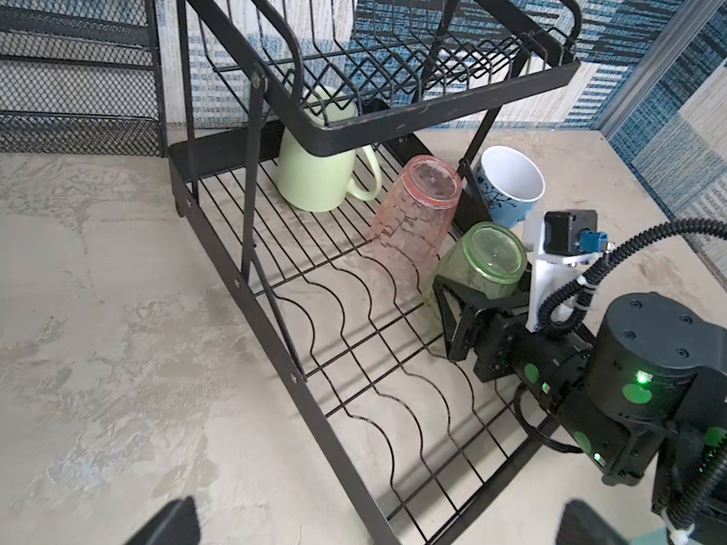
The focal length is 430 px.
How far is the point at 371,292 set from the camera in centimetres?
46.9

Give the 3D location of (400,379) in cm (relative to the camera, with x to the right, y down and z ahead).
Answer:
(3.6, 10.0, 42.4)

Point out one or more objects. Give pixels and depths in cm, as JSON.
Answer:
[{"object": "dish rack", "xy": [324, 439], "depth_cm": 33.8}, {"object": "upside-down green tumbler", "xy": [484, 256], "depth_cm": 39.4}]

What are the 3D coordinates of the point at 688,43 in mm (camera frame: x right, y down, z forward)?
(546, -359, 707)

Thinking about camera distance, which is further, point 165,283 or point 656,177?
point 656,177

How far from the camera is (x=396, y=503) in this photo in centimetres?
36.3

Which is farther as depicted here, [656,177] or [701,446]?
[656,177]

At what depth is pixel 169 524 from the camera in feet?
0.280

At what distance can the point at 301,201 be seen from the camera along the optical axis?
485 mm

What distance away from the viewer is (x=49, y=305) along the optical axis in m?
0.386

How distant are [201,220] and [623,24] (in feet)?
2.317

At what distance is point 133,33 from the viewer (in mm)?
428

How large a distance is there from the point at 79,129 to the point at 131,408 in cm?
29.1

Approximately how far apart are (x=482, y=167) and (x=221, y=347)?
1.084 ft

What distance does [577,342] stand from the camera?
1.094 feet

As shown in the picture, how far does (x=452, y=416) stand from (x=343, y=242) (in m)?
0.213

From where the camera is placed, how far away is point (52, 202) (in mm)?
442
